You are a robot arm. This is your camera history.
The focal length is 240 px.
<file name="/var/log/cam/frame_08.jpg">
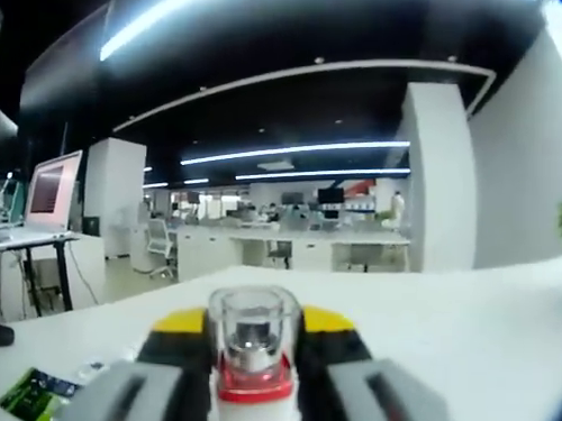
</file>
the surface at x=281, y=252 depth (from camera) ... 11.7 ft
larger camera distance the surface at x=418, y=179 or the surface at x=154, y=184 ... the surface at x=154, y=184
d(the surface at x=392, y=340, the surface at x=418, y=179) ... 8.5 ft
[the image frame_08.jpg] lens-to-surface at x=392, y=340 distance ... 1.2 ft
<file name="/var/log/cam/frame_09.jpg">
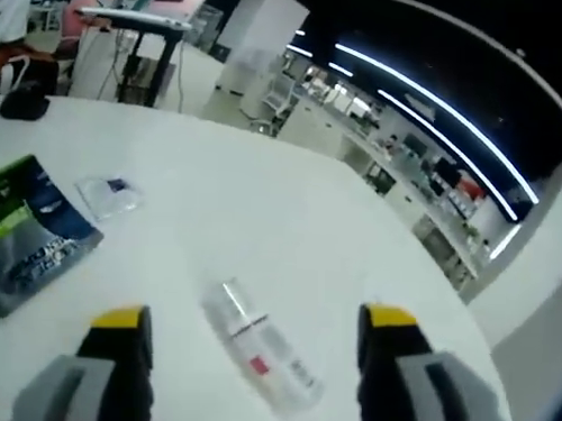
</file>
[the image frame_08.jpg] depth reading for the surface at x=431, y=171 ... 7.2 ft
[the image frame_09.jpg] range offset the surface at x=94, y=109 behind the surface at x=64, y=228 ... 0.5 ft
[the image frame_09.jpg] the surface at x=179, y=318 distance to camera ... 0.5 ft
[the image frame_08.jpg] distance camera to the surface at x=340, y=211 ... 16.2 ft
